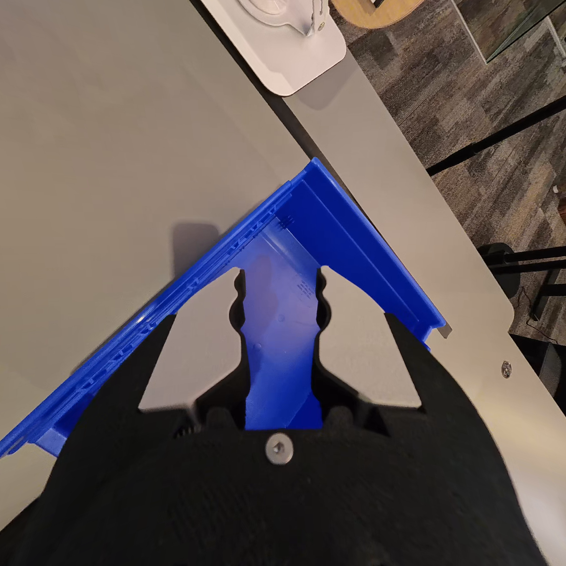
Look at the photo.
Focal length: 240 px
3D distance between the spot at pixel x=300, y=41 and the spot at pixel x=168, y=335 ... 42 centimetres
3D distance between the spot at pixel x=553, y=473 and the spot at pixel x=52, y=84 ... 108 centimetres
Euclidean distance the spot at pixel x=411, y=22 to the spot at pixel x=91, y=246 ... 228 centimetres
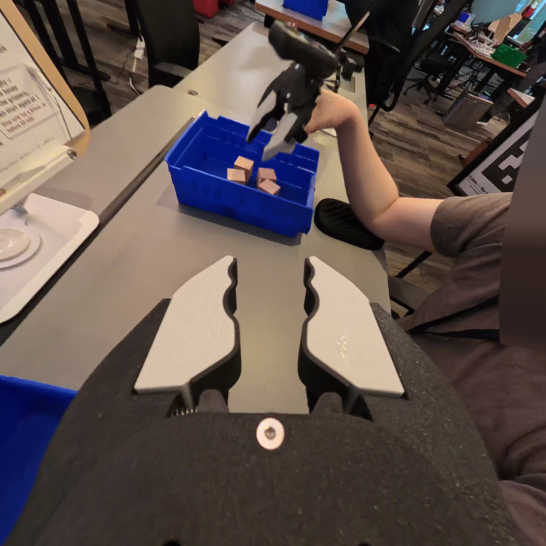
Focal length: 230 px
3D distance between the spot at pixel x=10, y=83 and the spot at pixel x=81, y=54 ... 289 centimetres
3D distance between the spot at pixel x=28, y=438 and the spot at pixel x=342, y=350 ... 38 centimetres
Euclidean distance the spot at pixel x=166, y=25 to the spot at pixel x=97, y=335 ... 145 centimetres
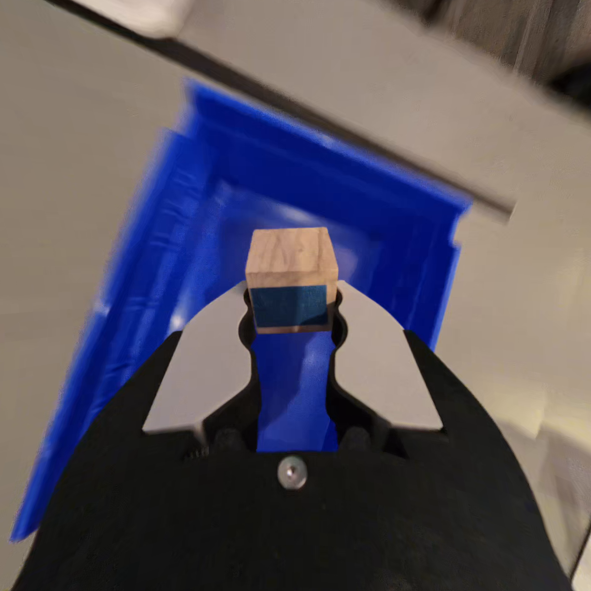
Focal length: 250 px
3D distance between the spot at pixel x=379, y=337 and the spot at pixel x=27, y=402 ... 31 centimetres
3D distance between the spot at pixel x=70, y=33 and the spot at pixel x=474, y=4 ... 177 centimetres
Euclidean distance the spot at pixel x=417, y=287 to the spot at pixel x=365, y=116 ... 21 centimetres
